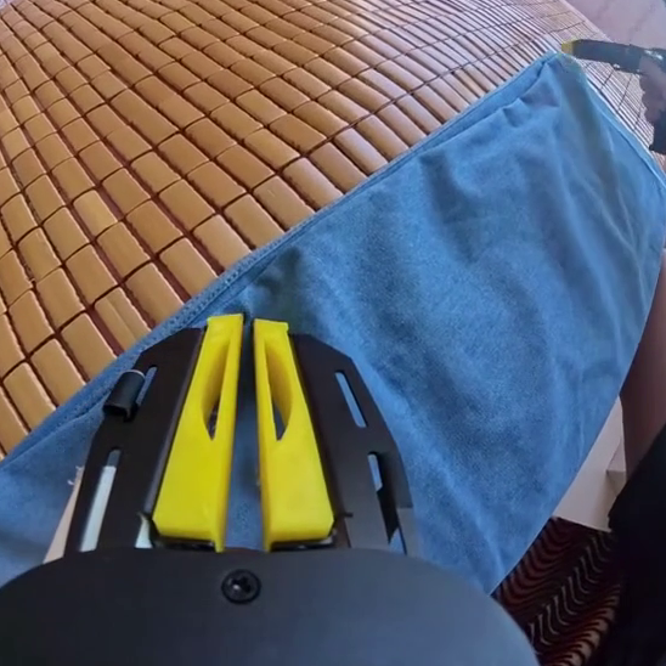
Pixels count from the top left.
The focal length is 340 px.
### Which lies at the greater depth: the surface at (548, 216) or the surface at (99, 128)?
The surface at (548, 216).

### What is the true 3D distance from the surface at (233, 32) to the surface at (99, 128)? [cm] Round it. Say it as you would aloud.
Nineteen centimetres.

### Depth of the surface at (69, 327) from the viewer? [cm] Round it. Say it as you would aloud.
Eighteen centimetres.

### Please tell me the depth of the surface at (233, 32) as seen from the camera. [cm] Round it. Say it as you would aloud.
Twenty-eight centimetres.

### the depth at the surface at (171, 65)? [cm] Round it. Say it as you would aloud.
Twenty-five centimetres.

